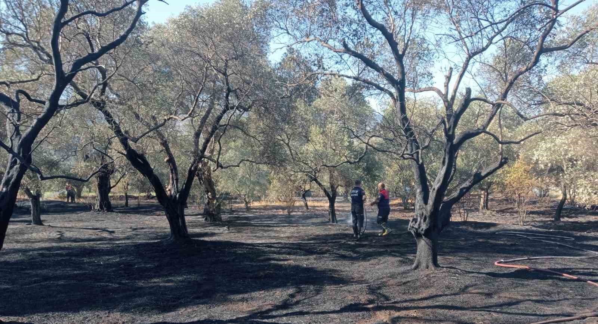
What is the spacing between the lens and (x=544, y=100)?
24.1 ft

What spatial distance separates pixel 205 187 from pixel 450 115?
1135 centimetres

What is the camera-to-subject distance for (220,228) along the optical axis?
50.5 feet

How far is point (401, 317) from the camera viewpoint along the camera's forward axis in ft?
15.7

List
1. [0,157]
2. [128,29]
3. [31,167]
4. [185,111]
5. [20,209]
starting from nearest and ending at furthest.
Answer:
[31,167] → [128,29] → [185,111] → [0,157] → [20,209]

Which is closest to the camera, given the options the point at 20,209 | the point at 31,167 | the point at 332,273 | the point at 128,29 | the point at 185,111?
the point at 31,167

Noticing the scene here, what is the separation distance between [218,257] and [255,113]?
13.3ft

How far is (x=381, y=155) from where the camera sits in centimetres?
1933

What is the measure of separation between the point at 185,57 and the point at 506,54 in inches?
297

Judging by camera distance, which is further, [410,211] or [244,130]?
[410,211]

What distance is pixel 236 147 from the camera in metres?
23.8

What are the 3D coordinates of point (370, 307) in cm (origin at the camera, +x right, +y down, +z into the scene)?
(92, 188, 520)

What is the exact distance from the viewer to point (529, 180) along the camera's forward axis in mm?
16734

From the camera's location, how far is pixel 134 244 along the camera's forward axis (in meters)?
11.3

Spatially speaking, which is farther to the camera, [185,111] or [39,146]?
[39,146]

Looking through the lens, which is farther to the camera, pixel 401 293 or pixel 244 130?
pixel 244 130

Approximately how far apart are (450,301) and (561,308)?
130cm

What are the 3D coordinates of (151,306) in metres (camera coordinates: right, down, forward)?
(-2.04, 2.00, 5.60)

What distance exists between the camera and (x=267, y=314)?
511cm

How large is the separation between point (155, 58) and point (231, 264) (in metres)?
5.79

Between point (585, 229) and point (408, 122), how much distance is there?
1506cm

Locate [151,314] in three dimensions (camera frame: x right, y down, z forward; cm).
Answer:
(-191, 197, 522)

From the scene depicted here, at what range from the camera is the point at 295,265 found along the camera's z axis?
8.32 m
